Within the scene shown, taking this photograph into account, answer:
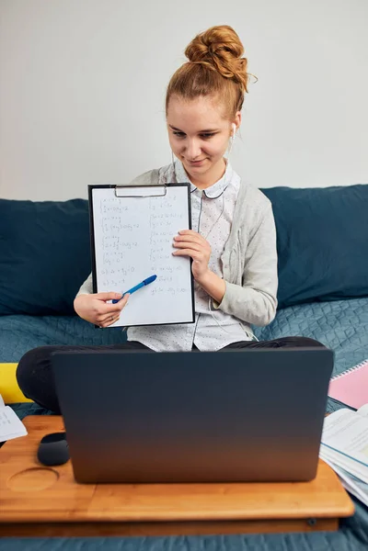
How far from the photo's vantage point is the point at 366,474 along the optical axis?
875 millimetres

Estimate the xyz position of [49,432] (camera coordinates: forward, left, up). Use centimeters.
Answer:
(100, 24, -28)

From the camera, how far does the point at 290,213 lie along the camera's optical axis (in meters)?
1.82

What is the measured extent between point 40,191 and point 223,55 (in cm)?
102

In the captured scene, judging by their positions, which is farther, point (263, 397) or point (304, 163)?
point (304, 163)

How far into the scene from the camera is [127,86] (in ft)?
6.60

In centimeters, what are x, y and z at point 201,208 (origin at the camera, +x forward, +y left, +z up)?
(143, -4, 17)

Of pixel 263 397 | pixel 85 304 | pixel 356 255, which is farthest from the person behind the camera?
pixel 356 255

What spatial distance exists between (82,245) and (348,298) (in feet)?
2.81

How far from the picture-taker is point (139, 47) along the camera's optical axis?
198 centimetres

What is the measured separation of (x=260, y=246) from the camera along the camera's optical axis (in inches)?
56.1

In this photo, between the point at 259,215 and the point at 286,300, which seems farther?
the point at 286,300

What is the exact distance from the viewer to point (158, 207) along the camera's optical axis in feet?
4.03

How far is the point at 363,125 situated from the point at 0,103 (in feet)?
4.29

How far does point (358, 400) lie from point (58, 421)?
0.62 metres

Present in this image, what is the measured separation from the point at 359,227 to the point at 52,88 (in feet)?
3.78

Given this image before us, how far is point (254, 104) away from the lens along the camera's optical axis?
6.72 feet

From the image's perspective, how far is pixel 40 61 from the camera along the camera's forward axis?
200cm

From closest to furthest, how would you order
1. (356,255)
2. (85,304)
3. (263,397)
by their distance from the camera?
1. (263,397)
2. (85,304)
3. (356,255)

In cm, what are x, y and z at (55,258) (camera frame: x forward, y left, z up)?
(179, 40, 5)

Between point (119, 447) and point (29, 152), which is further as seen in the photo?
point (29, 152)

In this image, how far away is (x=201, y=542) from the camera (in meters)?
0.77

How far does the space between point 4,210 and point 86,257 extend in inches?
12.3
